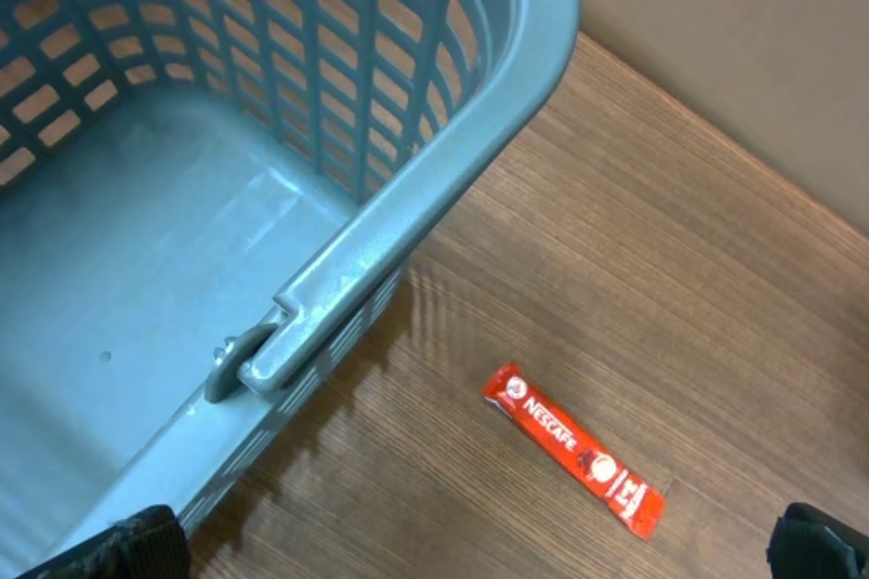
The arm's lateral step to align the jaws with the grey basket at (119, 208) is 241 mm left.
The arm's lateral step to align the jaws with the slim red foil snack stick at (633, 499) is 106 mm right.
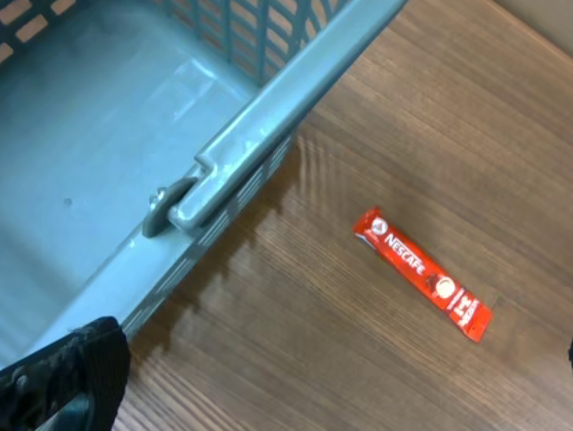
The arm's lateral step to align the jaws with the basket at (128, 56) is 203 mm left.
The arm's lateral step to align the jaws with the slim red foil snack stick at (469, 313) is 109 mm right.
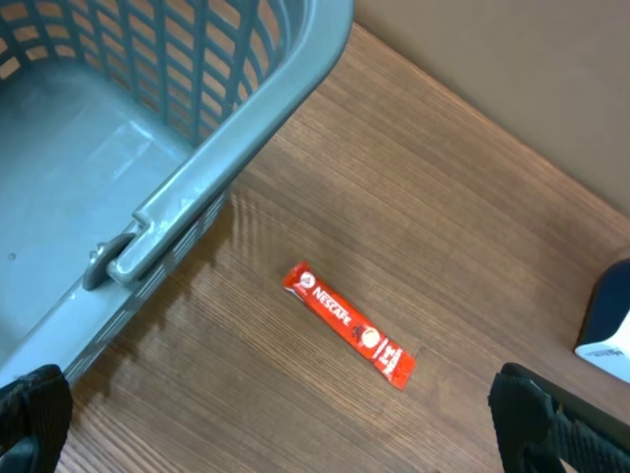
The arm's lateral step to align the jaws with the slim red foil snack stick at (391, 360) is 108 mm right.
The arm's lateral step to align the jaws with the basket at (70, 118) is 209 mm left.
